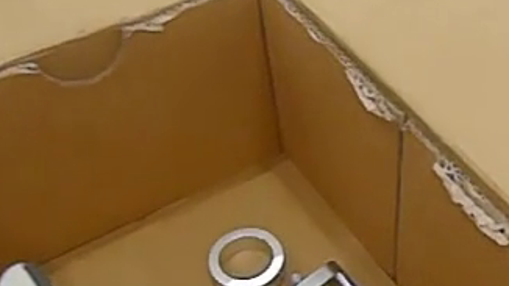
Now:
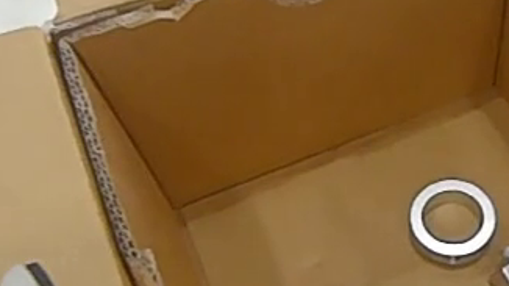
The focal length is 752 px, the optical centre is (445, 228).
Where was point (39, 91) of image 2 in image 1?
out of view
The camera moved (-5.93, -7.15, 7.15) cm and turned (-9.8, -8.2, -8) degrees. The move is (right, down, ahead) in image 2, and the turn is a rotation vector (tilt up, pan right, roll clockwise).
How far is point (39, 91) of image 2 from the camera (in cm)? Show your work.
Same point in image 1: out of view, so can't triangulate
Depth ≈ 29.0 cm
